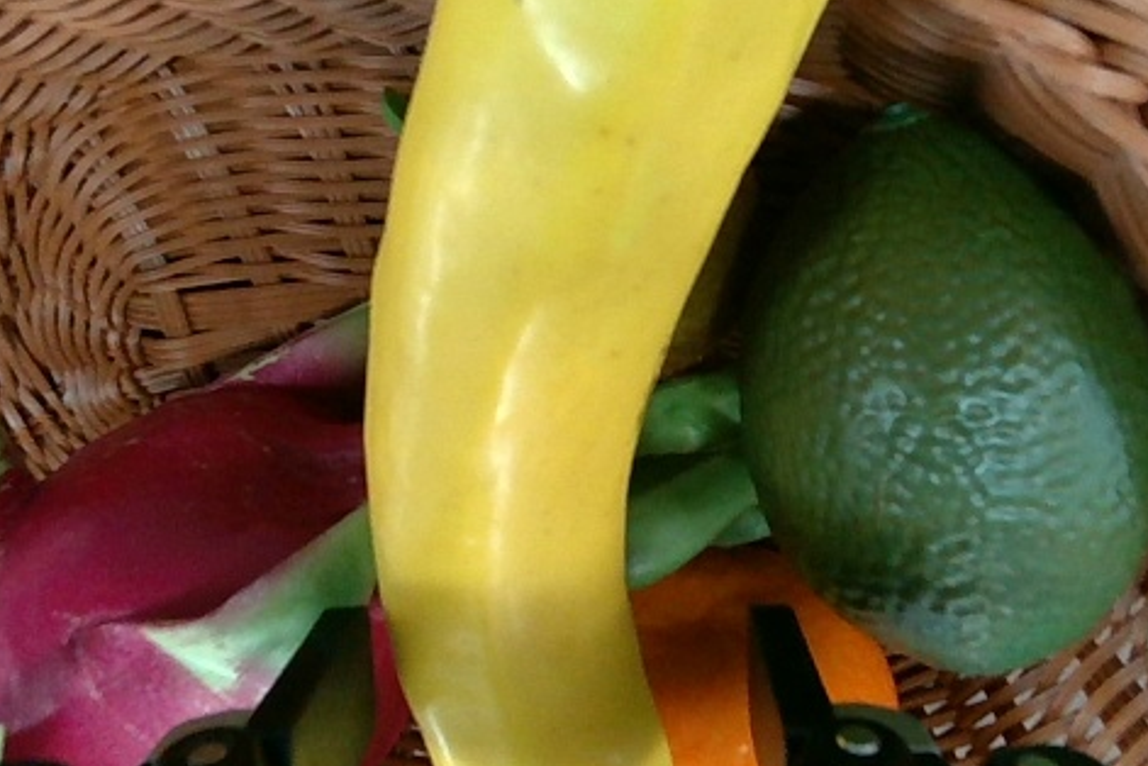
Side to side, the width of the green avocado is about 0.070 m.
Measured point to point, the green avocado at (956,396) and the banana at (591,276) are 0.054 m apart.
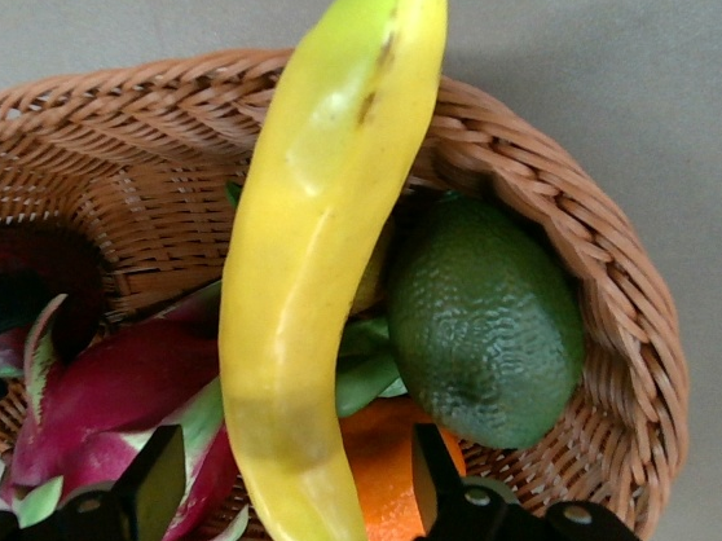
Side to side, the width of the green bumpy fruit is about 0.069 m.
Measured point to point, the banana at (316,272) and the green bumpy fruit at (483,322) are 0.054 m apart.
